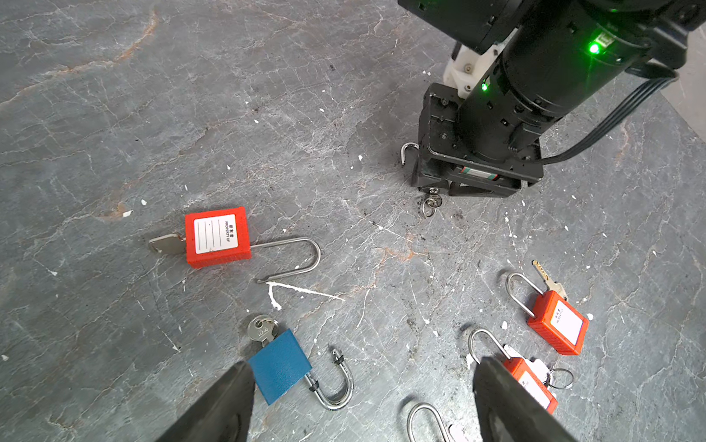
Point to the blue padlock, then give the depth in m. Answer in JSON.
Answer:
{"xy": [279, 367], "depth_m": 0.219}

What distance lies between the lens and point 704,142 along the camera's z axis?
484 millimetres

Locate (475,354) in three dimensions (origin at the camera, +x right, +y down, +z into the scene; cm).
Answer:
(11.5, 11.6, 26.6)

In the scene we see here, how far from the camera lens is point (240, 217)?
24.5cm

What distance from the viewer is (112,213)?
24.6 centimetres

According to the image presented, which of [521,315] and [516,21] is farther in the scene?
[521,315]

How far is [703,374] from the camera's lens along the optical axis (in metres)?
0.31

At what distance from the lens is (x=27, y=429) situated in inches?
7.59

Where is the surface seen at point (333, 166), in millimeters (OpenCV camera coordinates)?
(-20, -54, 305)

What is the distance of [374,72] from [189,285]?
0.30 m

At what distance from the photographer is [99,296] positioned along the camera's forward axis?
0.22m

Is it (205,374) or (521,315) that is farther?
(521,315)

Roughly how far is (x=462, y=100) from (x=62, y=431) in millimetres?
358

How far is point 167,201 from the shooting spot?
0.26 m

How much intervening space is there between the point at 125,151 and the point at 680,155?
0.78 metres

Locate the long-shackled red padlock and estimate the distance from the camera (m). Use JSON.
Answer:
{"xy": [217, 237], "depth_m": 0.235}

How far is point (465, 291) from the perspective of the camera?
0.940 feet

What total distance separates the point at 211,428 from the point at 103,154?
11.14 inches

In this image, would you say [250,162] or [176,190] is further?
[250,162]
